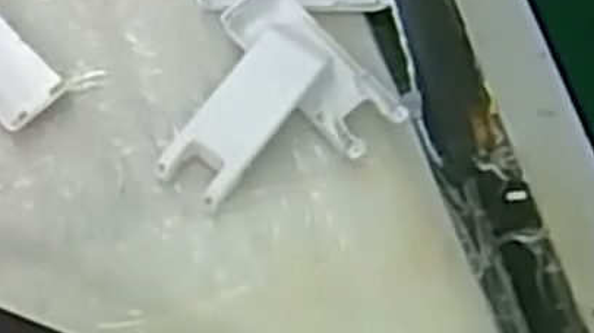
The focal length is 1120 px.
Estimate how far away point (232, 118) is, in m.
0.577
